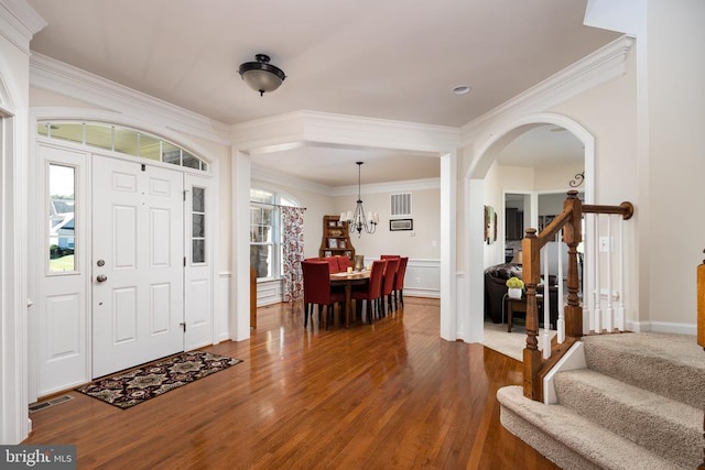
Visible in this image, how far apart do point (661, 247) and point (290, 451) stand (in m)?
2.71

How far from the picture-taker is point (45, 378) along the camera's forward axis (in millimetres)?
2748

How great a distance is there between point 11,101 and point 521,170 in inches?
278

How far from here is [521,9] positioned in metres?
2.08

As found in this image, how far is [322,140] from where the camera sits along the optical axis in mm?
3852

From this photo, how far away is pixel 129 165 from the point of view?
3363mm

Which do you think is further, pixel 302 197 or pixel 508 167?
pixel 302 197

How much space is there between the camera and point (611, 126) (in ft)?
8.34

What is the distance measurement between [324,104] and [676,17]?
272 centimetres

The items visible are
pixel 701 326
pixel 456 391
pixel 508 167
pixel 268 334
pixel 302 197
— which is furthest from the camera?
pixel 302 197

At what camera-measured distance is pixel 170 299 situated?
373 cm

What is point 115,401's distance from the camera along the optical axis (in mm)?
2664

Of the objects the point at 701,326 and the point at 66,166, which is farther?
the point at 66,166

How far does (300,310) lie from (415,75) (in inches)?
180

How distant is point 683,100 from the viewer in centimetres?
218

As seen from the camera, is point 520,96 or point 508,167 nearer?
point 520,96

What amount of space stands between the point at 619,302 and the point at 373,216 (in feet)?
14.4

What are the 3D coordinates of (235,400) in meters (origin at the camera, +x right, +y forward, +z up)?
(-0.92, 2.69, -1.30)

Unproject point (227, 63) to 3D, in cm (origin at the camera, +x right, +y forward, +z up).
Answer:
(-101, 275, 138)

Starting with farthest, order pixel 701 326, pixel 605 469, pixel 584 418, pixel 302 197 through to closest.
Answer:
pixel 302 197, pixel 584 418, pixel 605 469, pixel 701 326

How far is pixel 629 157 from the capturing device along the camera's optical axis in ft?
7.91

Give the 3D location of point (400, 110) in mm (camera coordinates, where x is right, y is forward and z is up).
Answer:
(523, 3738, 1359)

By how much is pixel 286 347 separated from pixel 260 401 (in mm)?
1377
